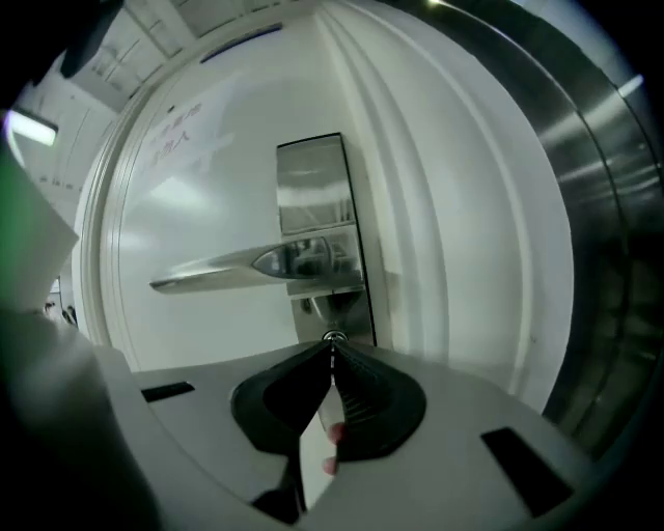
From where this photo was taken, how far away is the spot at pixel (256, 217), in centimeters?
14.3

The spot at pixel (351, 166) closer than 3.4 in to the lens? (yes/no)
No

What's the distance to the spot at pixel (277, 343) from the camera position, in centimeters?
14.0

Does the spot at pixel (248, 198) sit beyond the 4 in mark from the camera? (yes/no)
Yes

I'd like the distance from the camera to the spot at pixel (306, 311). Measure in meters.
0.128

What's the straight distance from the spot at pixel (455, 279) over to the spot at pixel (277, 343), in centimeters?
16.3

